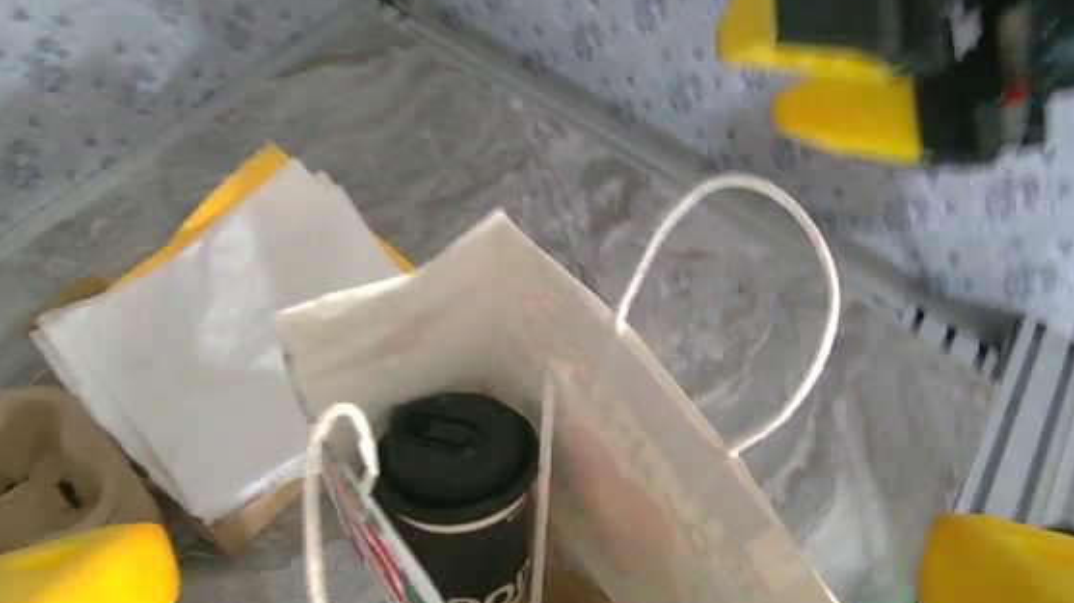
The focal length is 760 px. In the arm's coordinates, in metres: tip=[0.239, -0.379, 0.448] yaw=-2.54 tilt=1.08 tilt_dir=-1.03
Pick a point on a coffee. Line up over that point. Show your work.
Coffee: at (459, 480)
Going straight down, the gripper lands: below the image
Gap right in the image ~ -0.013 m
Gap up in the image ~ 0.115 m
Image right, in the arm's axes = (cos(yaw), sin(yaw)) = (cos(-2.54), sin(-2.54)) = (-0.824, -0.566)
Image up, in the arm's axes = (-sin(yaw), cos(yaw)) = (0.566, -0.824)
Move = gap right * image right + gap up * image up = -0.013 * (-0.824, -0.566) + 0.115 * (0.566, -0.824) = (0.076, -0.087) m
Target = tip + move = (0.239, -0.379) + (0.076, -0.087) = (0.315, -0.466) m
Length of the move = sqrt(0.076**2 + (-0.087)**2) = 0.116 m
Already lined up (within 0.02 m)? 0.116 >= 0.02, so no
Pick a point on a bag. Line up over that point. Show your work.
Bag: at (677, 490)
Going straight down, the gripper lands: below the image
Gap right in the image ~ 0.082 m
Gap up in the image ~ 0.094 m
Image right, in the arm's axes = (cos(yaw), sin(yaw)) = (cos(-2.54), sin(-2.54)) = (-0.824, -0.566)
Image up, in the arm's axes = (-sin(yaw), cos(yaw)) = (0.566, -0.824)
Move = gap right * image right + gap up * image up = 0.082 * (-0.824, -0.566) + 0.094 * (0.566, -0.824) = (-0.014, -0.124) m
Target = tip + move = (0.239, -0.379) + (-0.014, -0.124) = (0.225, -0.503) m
Length of the move = sqrt((-0.014)**2 + (-0.124)**2) = 0.125 m
Already lined up (within 0.02 m)? 0.125 >= 0.02, so no
